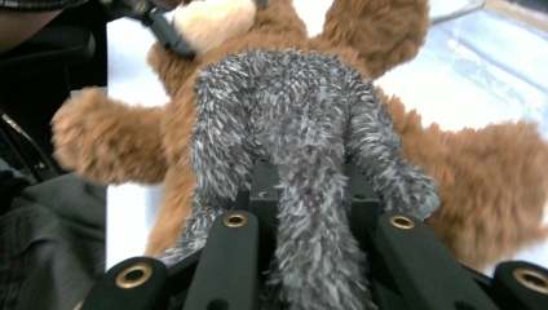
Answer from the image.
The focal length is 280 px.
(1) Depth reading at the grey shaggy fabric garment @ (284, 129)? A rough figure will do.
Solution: 4 inches
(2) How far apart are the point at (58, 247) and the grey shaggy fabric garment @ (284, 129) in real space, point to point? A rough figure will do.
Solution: 11 inches
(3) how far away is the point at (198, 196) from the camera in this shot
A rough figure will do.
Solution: 4 inches
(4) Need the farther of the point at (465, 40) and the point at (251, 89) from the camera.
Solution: the point at (465, 40)
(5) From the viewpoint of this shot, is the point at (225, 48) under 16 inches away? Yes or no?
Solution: yes
